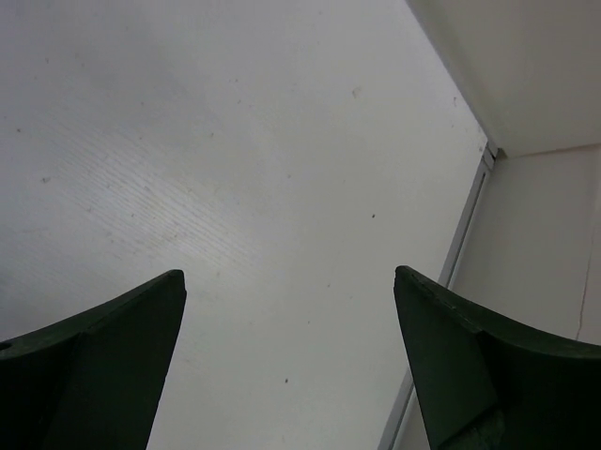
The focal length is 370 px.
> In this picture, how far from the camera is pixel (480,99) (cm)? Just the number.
61.3
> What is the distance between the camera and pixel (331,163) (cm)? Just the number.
40.8
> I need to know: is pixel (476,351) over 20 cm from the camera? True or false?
False
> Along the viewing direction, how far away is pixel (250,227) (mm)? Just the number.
344
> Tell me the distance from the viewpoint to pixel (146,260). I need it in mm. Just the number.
287
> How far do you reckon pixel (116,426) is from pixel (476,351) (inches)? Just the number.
3.5
